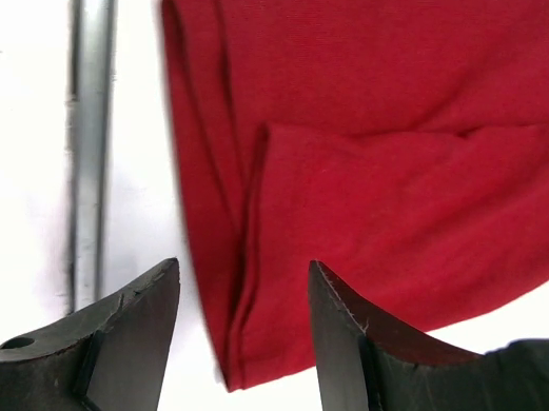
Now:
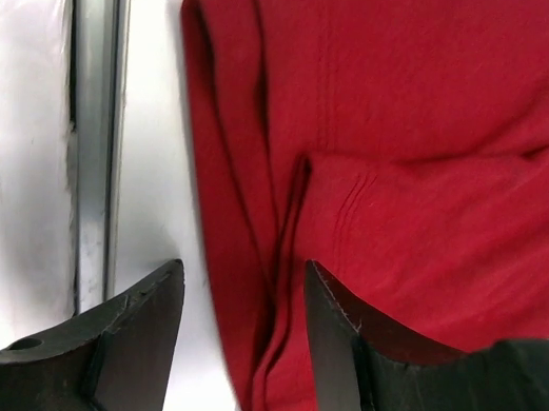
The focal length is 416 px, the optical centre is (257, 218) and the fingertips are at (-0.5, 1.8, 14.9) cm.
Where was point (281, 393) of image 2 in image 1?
[255, 350]
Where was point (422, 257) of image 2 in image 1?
[375, 224]
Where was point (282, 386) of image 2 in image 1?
[256, 342]
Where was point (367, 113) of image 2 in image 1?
[315, 91]
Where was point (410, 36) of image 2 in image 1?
[347, 27]
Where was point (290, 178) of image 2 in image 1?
[252, 145]
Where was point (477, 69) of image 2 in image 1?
[408, 57]
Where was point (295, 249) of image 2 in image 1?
[260, 209]
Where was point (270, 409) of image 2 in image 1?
[245, 366]
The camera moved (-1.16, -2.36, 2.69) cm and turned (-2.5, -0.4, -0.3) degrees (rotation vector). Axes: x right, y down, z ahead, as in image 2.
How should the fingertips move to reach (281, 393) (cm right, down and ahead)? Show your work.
In image 1: (255, 350)
Lens distortion: small
Without the rotation = (255, 350) rotated by (2.5, 0.4, 0.3) degrees = (257, 330)
Disparity in y = 330 - 393 = -63 px
Pixels from centre = 330 - 218 = 112 px
Depth = (focal length * move down - pixels from centre * move ahead) / disparity = (416 * (-2.36) - 112 * 2.69) / (-63) = (-981.76 - 301.28) / (-63) = -1283.04 / (-63) = 20.4 cm
Right of the camera = (x - centre x) * depth / focal length = (281 - 257) * 20.4 / 416 = 1.2 cm
Down from the camera = (y - centre y) * depth / focal length = (393 - 218) * 20.4 / 416 = 8.6 cm
Offset = (right, down, depth) - fingertips = (1.2, 8.6, 20.4) - (-0.5, 1.8, 14.9) = (1.7, 6.8, 5.5) cm
Between the fingers? no
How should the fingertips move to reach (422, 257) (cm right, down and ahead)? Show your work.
In image 1: (375, 224)
Lens distortion: small
Without the rotation = (375, 224) rotated by (2.5, 0.4, 0.3) degrees = (378, 206)
Disparity in y = 206 - 257 = -51 px
Pixels from centre = 206 - 218 = -12 px
Depth = (focal length * move down - pixels from centre * move ahead) / disparity = (416 * (-2.36) - (-12) * 2.69) / (-51) = (-981.76 - (-32.28)) / (-51) = -949.48 / (-51) = 18.6 cm
Right of the camera = (x - centre x) * depth / focal length = (422 - 257) * 18.6 / 416 = 7.4 cm
Down from the camera = (y - centre y) * depth / focal length = (257 - 218) * 18.6 / 416 = 1.7 cm
Offset = (right, down, depth) - fingertips = (7.4, 1.7, 18.6) - (-0.5, 1.8, 14.9) = (7.9, -0.1, 3.7) cm
Between the fingers? no
